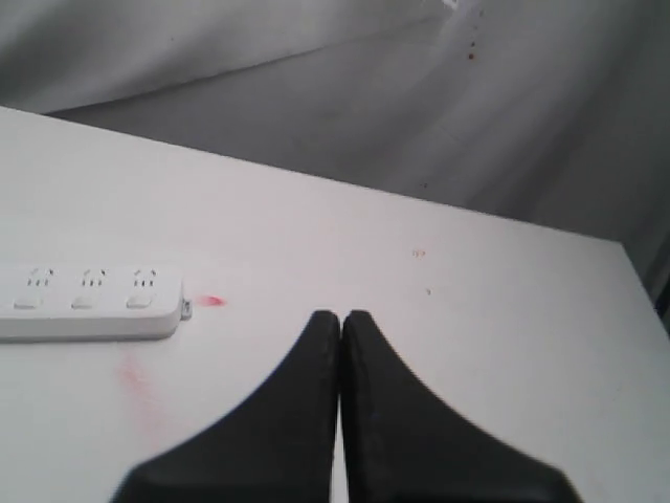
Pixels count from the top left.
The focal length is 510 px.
Robot, how far forward along the gripper's axis is the switch at x=140, y=301 from your fingertips? A rough figure will do.

29 centimetres

Robot, how far forward along the gripper's axis is the power strip at x=49, y=303 from your fingertips? A rough figure will do.

28 centimetres

How much lateral travel brings the tool tip in line with the power strip at x=49, y=303? A rough figure will do.

23 centimetres to the left

What lateral offset separates the switch at x=140, y=301 from the gripper's fingertips? A rough figure will do.

16 centimetres to the left

